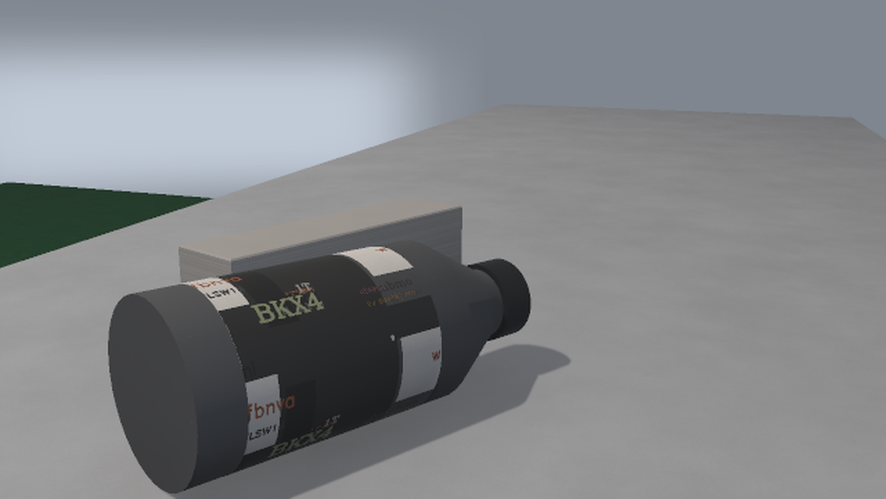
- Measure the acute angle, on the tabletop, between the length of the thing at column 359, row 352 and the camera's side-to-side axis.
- ~42°
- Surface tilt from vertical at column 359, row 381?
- ~3°
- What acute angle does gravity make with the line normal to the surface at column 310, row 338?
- ~59°
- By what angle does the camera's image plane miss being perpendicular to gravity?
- ~76°
